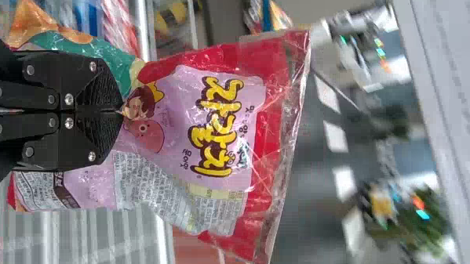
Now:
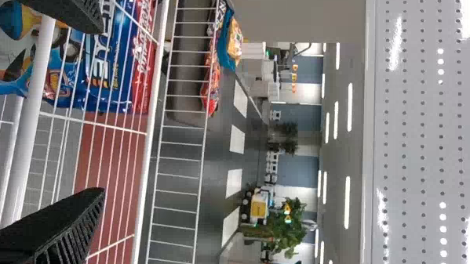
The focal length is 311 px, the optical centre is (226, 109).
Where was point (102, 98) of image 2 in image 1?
hidden
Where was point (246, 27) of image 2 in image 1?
[297, 11]
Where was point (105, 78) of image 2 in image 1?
hidden
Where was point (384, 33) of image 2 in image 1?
out of view
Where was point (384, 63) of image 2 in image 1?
out of view
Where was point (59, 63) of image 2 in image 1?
hidden
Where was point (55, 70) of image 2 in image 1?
hidden
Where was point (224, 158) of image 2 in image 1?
[326, 159]
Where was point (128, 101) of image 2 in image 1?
hidden
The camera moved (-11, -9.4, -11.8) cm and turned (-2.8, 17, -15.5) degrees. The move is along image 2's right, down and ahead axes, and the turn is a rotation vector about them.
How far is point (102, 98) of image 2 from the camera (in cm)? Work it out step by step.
In image 1: hidden, so can't triangulate
Depth ≈ 47.2 cm
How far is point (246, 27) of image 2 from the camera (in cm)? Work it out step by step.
In image 1: (297, 11)
Lens distortion: small
Without the rotation = (297, 11) rotated by (2.8, -17, 15.5) degrees = (230, 8)
Parallax in y = 8 − 27 = -19 px
Pixels from centre = 8 − 109 = -101 px
Depth = (focal length × move down − pixels from centre × move ahead) / parallax = (311 × (-9.4) − (-101) × (-11.8)) / (-19) = (-2923.4 − 1191.8) / (-19) = -4115.2 / (-19) = 216.6 cm
